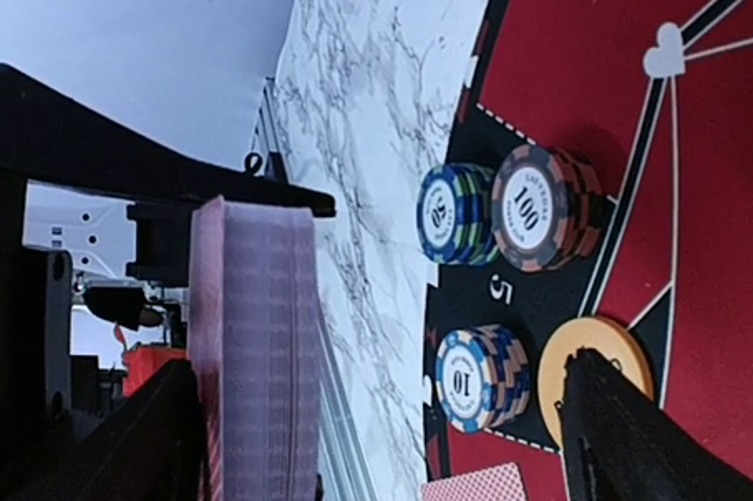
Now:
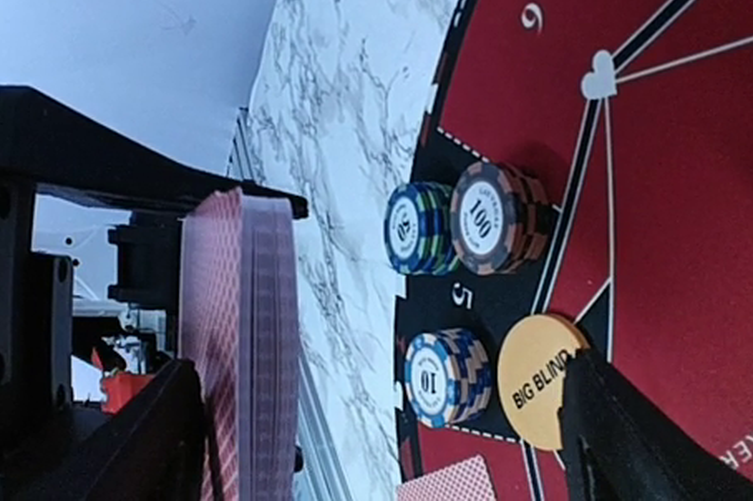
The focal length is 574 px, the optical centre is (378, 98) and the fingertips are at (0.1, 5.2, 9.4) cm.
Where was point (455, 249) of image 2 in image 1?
[495, 239]
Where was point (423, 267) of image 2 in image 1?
[459, 257]
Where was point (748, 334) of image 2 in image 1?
out of view
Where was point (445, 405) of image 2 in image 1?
[479, 410]
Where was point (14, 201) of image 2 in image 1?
out of view
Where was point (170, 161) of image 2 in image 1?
[173, 154]
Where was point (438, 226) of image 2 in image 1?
[477, 213]
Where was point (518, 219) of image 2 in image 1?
[570, 212]
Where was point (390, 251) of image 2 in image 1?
[423, 237]
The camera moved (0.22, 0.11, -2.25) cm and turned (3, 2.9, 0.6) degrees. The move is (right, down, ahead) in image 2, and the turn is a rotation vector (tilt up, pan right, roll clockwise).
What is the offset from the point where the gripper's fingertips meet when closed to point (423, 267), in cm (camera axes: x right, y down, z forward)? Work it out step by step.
Match in image 1: (459, 257)
Lens distortion: small
Corrected for the turn = (459, 257) rotated by (-3, -2.9, -0.6) degrees = (432, 288)
Shift in y = 288 - 267 = 21 px
Pixels from centre = 288 - 98 = 190 px
Depth = (focal length * move down - pixels from centre * move ahead) / shift = (574 * 0.11 - 190 * (-2.25)) / 21 = (63.14 - (-427.5)) / 21 = 490.64 / 21 = 23.4 cm
Right of the camera ≈ 1.9 cm
Down from the camera ≈ 7.1 cm
From the fingertips = (right, down, depth) - fingertips = (1.9, 7.1, 23.4) - (0.1, 5.2, 9.4) = (1.8, 1.9, 14.0) cm
Between the fingers? no
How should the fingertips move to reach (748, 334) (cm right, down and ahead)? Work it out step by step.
Match in image 1: out of view, so can't triangulate
Depth by eye ≈ 11.3 cm
Right of the camera ≈ 9.2 cm
Down from the camera ≈ 5.8 cm
From the fingertips = (right, down, depth) - fingertips = (9.2, 5.8, 11.3) - (0.1, 5.2, 9.4) = (9.1, 0.6, 1.9) cm
Between the fingers? no
